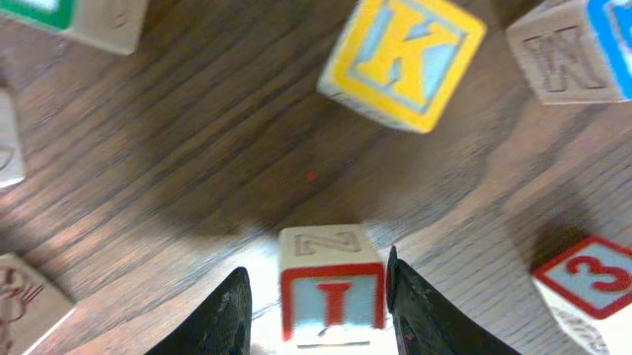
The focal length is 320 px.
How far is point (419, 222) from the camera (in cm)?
12.0
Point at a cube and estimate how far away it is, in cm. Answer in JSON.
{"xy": [569, 38], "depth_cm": 8.8}
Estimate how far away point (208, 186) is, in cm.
11.1
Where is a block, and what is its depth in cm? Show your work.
Location: (409, 40)
Edge pixels: (345, 26), (456, 85)
Size in the image = √((456 − 345)² + (85 − 26)²) = 126 px
Actual size ≈ 3.2 cm
Depth = focal length × actual size / size in the image = 320 × 3.2 / 126 = 8.1 cm
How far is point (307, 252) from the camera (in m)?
0.095
